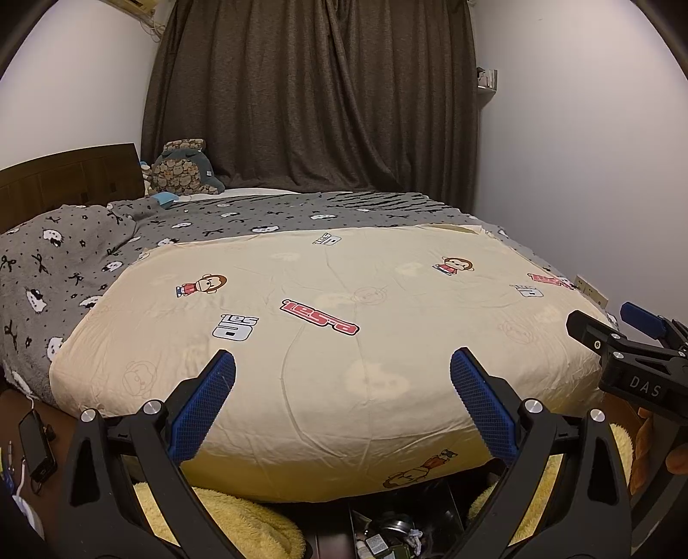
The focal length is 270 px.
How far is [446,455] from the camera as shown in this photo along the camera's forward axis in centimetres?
30.3

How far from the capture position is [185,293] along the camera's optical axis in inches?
18.80

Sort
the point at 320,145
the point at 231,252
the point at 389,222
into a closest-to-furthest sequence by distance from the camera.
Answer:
the point at 231,252 < the point at 389,222 < the point at 320,145

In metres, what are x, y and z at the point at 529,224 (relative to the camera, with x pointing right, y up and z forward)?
(1.239, 0.352, 1.439)

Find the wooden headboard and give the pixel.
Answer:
[69, 181]

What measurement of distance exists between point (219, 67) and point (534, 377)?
87.30 inches

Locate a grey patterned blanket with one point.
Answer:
[86, 250]

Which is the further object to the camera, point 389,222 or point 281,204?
point 281,204

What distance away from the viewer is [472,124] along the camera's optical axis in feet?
5.299

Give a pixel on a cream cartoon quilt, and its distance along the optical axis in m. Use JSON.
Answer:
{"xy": [336, 344], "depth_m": 0.363}

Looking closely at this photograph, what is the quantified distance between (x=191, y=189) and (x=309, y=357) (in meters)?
1.675

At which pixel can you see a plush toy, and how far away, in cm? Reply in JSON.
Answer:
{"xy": [185, 170], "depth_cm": 143.3}

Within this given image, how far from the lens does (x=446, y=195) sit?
1.884 metres

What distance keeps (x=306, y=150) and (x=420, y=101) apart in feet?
2.974

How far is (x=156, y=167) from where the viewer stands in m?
1.352

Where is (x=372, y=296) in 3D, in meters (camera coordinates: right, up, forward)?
(0.051, -0.035, 0.481)

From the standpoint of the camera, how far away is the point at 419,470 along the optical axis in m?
0.314

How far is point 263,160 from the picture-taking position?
161.9 cm

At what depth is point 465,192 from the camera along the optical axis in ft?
6.192

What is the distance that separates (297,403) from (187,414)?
23.7cm

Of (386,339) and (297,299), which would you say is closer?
(386,339)
